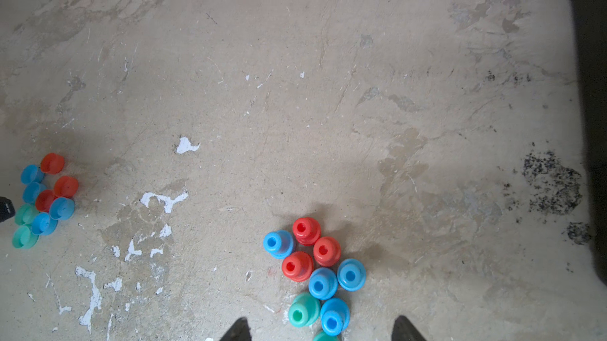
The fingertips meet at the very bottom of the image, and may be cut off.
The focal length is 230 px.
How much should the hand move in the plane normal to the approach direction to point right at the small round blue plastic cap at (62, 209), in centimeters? 31.5 centimeters left and 4.3 centimeters down.
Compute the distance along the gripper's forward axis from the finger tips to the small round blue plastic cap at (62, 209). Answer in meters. Approximately 0.177 meters.
